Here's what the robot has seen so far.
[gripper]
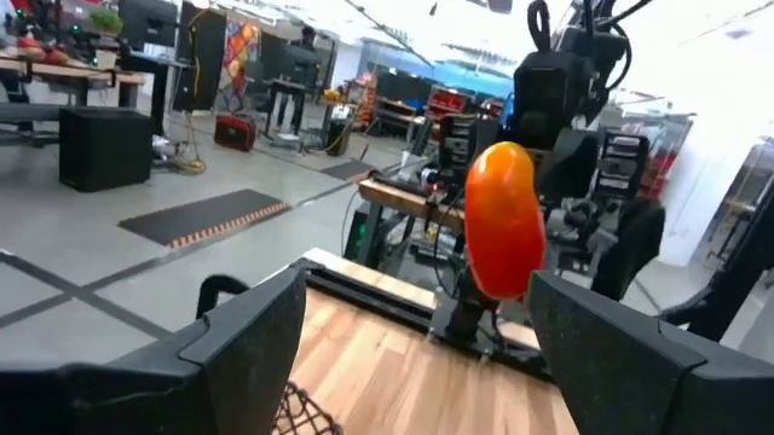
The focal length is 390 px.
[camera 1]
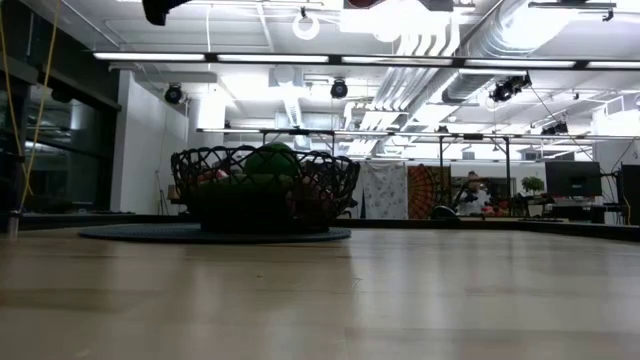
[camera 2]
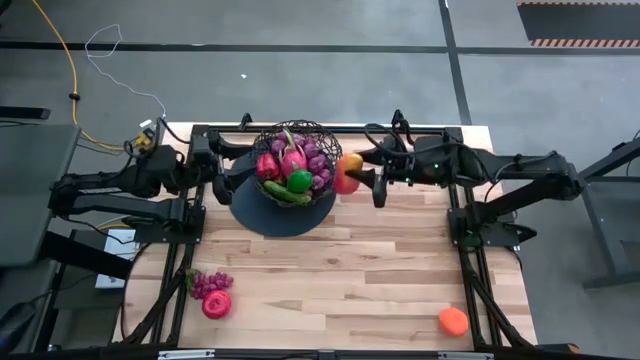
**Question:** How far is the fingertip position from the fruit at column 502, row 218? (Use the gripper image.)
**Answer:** 7.4 inches.

